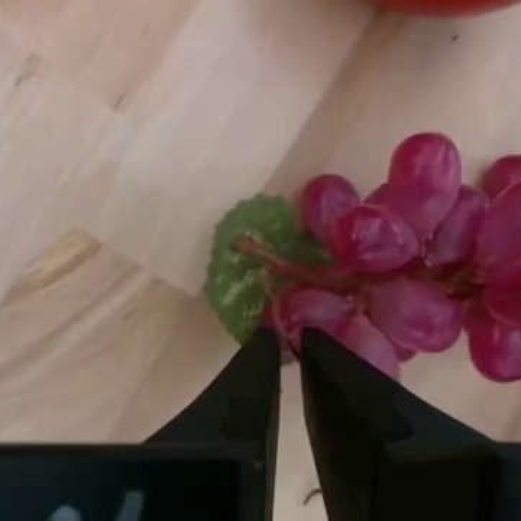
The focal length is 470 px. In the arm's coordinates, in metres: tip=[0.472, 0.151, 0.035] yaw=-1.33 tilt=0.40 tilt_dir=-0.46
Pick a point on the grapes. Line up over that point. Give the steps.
Grapes: at (485, 261)
Spot straight below the gripper: (250, 314)
Error right in the image ≈ 0.045 m
Error up in the image ≈ 0.019 m
Image right, in the arm's axes = (cos(yaw), sin(yaw)) = (cos(-1.33), sin(-1.33)) = (0.238, -0.971)
Image up, in the arm's axes = (-sin(yaw), cos(yaw)) = (0.971, 0.238)
Move = error right × image right + error up × image up = 0.045 × (0.238, -0.971) + 0.019 × (0.971, 0.238) = (0.029, -0.039) m
Goal = tip + move = (0.472, 0.151) + (0.029, -0.039) = (0.501, 0.112) m
Length of the move = √(0.029² + (-0.039)²) = 0.049 m
Already lined up (within 0.02 m)? 0.049 ≥ 0.02, so no
